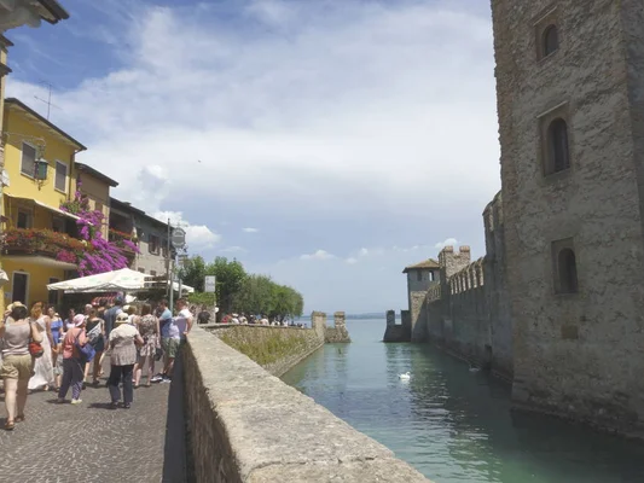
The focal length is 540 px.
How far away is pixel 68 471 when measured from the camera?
17.5 ft

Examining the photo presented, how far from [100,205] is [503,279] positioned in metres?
20.1

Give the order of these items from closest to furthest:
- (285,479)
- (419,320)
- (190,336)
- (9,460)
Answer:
(285,479) → (9,460) → (190,336) → (419,320)

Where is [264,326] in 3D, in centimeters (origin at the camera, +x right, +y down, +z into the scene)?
(-263, 388, 2449)

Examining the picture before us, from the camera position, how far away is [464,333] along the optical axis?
3172 cm

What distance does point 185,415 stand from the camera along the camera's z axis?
8.12m

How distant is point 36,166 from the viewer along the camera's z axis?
64.1 ft

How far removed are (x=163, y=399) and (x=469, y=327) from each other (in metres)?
23.4

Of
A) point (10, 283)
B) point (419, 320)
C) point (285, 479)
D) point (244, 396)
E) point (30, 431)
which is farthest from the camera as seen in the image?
point (419, 320)

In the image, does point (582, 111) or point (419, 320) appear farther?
point (419, 320)

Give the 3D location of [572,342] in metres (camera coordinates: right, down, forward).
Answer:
(5.88, 2.37, 12.56)

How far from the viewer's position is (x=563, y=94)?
42.5 ft

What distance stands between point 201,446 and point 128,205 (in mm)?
29360

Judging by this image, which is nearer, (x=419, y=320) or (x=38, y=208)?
(x=38, y=208)

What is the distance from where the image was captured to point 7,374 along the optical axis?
735cm

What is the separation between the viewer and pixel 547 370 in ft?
43.9

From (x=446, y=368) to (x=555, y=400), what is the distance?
53.0 feet

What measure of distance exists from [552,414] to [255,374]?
433 inches

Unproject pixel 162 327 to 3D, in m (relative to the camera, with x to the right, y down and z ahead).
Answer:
(-3.67, 1.99, 12.43)

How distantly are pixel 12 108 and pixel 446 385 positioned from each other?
66.0ft

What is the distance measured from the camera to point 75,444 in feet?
20.8

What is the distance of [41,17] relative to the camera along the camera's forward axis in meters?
11.6

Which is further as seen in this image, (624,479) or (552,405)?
(552,405)
